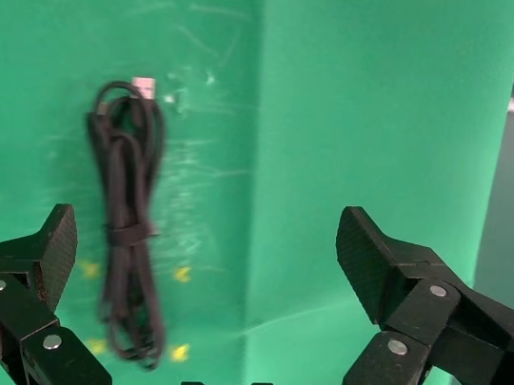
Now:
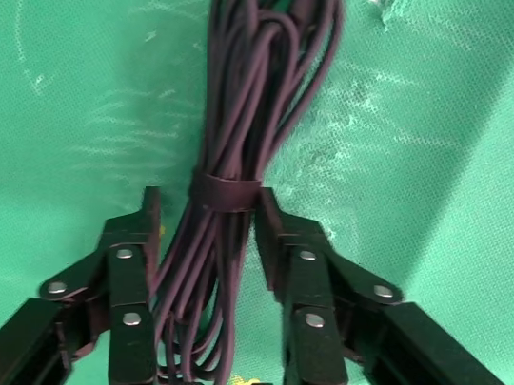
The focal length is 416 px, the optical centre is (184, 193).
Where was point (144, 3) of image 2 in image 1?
[44, 139]
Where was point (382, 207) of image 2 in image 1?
[220, 217]
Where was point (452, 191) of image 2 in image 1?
[258, 196]
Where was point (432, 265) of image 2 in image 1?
[265, 244]
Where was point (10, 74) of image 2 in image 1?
out of view
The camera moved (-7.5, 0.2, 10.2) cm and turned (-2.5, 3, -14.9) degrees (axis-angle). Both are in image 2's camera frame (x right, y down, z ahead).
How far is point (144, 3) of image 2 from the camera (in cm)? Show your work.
Match in image 1: (44, 139)
Lens distortion: small
With the camera's turn undone = (44, 139) rotated by (2.5, -3, 14.9) degrees = (40, 81)
Parallax in x = 40 - 144 = -104 px
Pixels from centre = 40 - 184 = -144 px
Depth = (focal length * move right - pixels from centre * move ahead) / parallax = (416 * (-7.5) - (-144) * 10.2) / (-104) = (-3120 - (-1468.8)) / (-104) = -1651.2 / (-104) = 15.9 cm
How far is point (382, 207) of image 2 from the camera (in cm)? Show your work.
Match in image 1: (220, 217)
Lens distortion: small
With the camera's turn undone = (220, 217) rotated by (2.5, -3, 14.9) degrees = (193, 205)
Parallax in x = 193 - 382 = -189 px
Pixels from centre = 193 - 184 = 9 px
Depth = (focal length * move right - pixels from centre * move ahead) / parallax = (416 * (-7.5) - 9 * 10.2) / (-189) = (-3120 - 91.8) / (-189) = -3211.8 / (-189) = 17.0 cm
